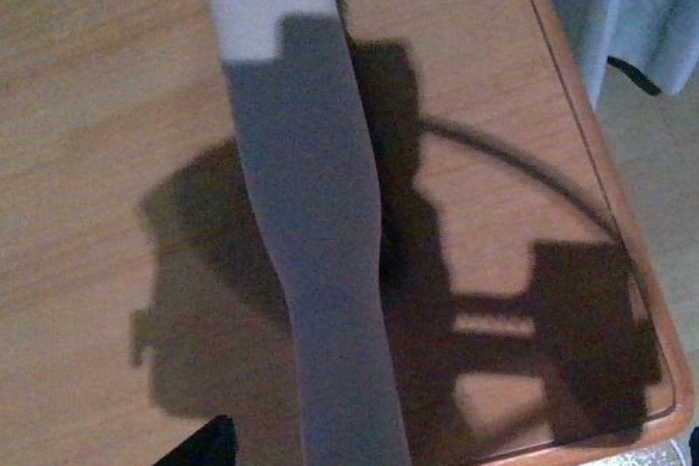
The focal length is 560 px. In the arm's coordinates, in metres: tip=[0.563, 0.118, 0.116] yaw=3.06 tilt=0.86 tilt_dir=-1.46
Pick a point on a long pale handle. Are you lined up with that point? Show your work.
Long pale handle: pixel (303, 141)
Where the gripper would land if it went straight down: (491, 463)
Offset right in the picture ≈ -0.045 m
Offset up in the picture ≈ 0.082 m
Picture right, in the arm's axes = (cos(yaw), sin(yaw)) = (cos(3.06), sin(3.06)) = (-0.997, 0.082)
Picture up, in the arm's axes = (-sin(yaw), cos(yaw)) = (-0.082, -0.997)
Move = offset right × picture right + offset up × picture up = -0.045 × (-0.997, 0.082) + 0.082 × (-0.082, -0.997) = (0.038, -0.085) m
Goal = tip + move = (0.563, 0.118) + (0.038, -0.085) = (0.601, 0.033) m
Length of the move = √(0.038² + (-0.085)²) = 0.093 m
Lined up (within 0.02 m)? 0.093 ≥ 0.02, so no
